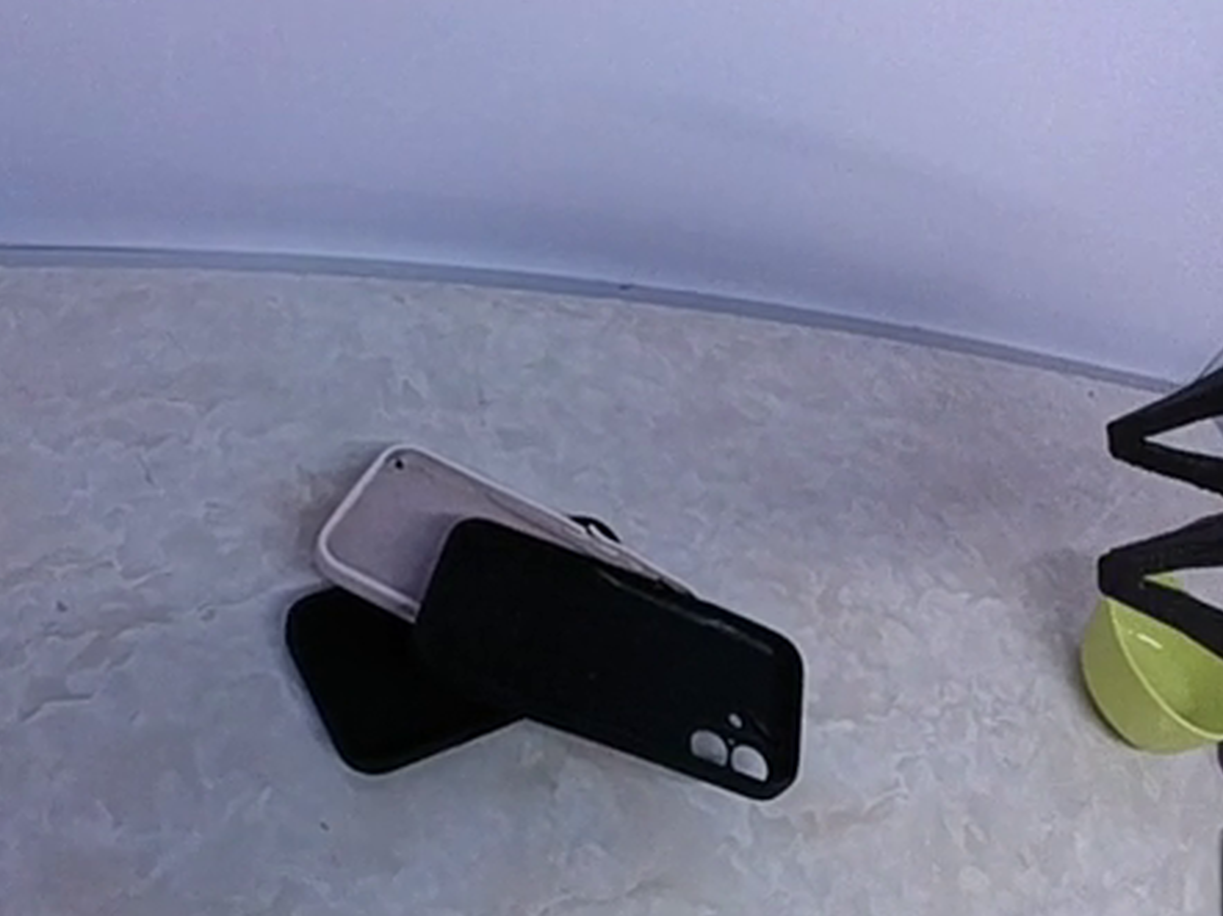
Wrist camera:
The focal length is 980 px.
- the phone case at <579, 646> len: 0.153 metres
- the phone case at <579, 646> camera depth: 0.361 metres
